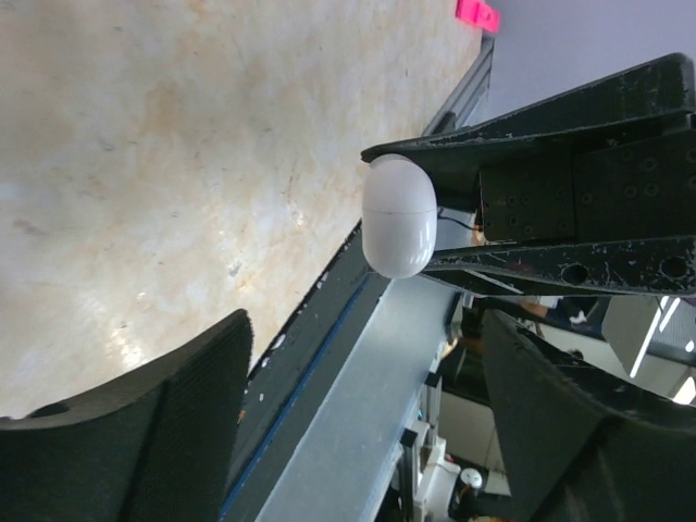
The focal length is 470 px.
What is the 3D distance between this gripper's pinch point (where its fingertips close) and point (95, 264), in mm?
110

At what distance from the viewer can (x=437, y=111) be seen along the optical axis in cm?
54.2

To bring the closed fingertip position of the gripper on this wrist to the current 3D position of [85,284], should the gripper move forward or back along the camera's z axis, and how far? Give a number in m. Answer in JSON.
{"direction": "forward", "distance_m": 0.032}

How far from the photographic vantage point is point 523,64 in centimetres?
70.5

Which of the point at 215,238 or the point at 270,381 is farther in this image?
the point at 270,381

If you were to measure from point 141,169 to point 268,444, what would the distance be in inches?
9.11

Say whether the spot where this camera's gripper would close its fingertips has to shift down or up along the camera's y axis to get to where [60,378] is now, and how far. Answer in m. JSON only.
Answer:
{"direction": "down", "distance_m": 0.026}

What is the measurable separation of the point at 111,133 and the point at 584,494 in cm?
18.1

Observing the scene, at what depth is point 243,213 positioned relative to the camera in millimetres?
259

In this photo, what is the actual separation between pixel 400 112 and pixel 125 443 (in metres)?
0.41

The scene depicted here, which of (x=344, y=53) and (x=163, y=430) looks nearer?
(x=163, y=430)

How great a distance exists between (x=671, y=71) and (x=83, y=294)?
230 mm

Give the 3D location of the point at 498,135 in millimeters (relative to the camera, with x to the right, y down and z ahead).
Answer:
(60, -50, 184)

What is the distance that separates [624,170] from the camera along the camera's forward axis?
185mm

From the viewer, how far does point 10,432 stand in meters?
0.05

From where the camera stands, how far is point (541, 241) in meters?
0.22

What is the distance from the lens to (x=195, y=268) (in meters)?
0.23

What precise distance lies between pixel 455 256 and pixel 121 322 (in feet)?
0.47

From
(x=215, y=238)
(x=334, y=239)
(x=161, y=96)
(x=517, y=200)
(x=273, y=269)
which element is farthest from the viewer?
(x=334, y=239)

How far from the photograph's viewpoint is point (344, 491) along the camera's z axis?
22.29 inches

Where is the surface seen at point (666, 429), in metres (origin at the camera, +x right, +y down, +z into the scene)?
(0.042, 0.022, 0.060)

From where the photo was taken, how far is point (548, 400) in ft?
0.30

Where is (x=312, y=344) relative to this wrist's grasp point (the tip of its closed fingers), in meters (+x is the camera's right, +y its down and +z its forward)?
(-0.035, 0.048, 0.235)

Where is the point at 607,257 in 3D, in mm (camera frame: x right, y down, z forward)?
(99, -1, 174)

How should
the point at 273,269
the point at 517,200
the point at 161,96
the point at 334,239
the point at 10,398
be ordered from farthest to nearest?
the point at 334,239 > the point at 273,269 > the point at 517,200 > the point at 161,96 > the point at 10,398

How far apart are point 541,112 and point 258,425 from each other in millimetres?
271

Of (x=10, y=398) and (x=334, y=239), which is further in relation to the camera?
(x=334, y=239)
